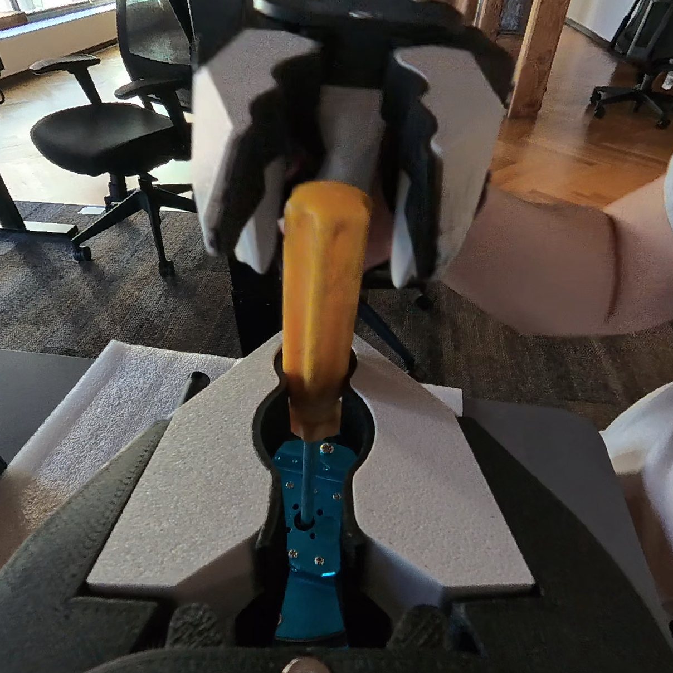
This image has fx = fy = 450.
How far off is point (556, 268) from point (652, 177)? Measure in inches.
111.1
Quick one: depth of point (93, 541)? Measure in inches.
2.6
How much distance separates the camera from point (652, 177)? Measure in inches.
99.5
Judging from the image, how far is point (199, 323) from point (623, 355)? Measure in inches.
53.4
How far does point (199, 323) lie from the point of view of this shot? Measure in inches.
59.5
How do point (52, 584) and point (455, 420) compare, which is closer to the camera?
point (52, 584)
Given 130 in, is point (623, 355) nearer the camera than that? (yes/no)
Yes.
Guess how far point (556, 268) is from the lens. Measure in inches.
11.5
